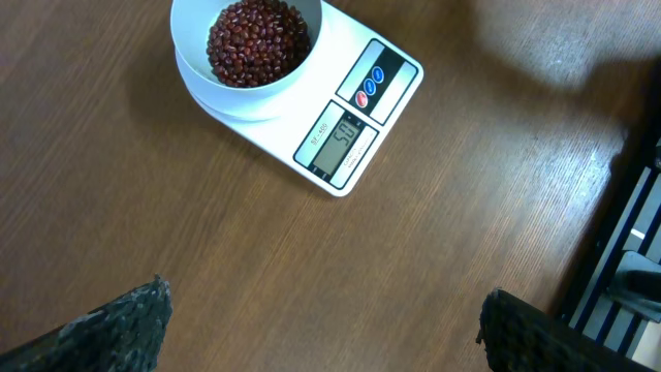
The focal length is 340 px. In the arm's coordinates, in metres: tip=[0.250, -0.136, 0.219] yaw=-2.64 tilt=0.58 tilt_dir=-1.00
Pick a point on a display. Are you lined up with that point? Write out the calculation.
Display: pixel (343, 137)
Going straight down, the gripper lands at: (340, 250)
Offset right in the picture ≈ 0.002 m
Offset up in the picture ≈ 0.105 m
Picture right, in the arm's axes = (cos(yaw), sin(yaw)) = (cos(-2.64), sin(-2.64)) = (-0.877, -0.481)
Picture up, in the arm's axes = (-sin(yaw), cos(yaw)) = (0.481, -0.877)
Move = offset right × picture right + offset up × picture up = 0.002 × (-0.877, -0.481) + 0.105 × (0.481, -0.877) = (0.049, -0.093) m
Target = tip + move = (0.250, -0.136) + (0.049, -0.093) = (0.299, -0.229) m
Length of the move = √(0.049² + (-0.093)²) = 0.105 m
Lined up (within 0.02 m)? 0.105 ≥ 0.02, so no
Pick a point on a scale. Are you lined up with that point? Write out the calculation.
Scale: pixel (356, 84)
Going straight down, the gripper lands at: (340, 250)
Offset right in the picture ≈ 0.014 m
Offset up in the picture ≈ 0.157 m
Picture right, in the arm's axes = (cos(yaw), sin(yaw)) = (cos(-2.64), sin(-2.64)) = (-0.877, -0.481)
Picture up, in the arm's axes = (-sin(yaw), cos(yaw)) = (0.481, -0.877)
Move = offset right × picture right + offset up × picture up = 0.014 × (-0.877, -0.481) + 0.157 × (0.481, -0.877) = (0.063, -0.144) m
Target = tip + move = (0.250, -0.136) + (0.063, -0.144) = (0.313, -0.280) m
Length of the move = √(0.063² + (-0.144)²) = 0.157 m
Lined up (within 0.02 m)? 0.157 ≥ 0.02, so no
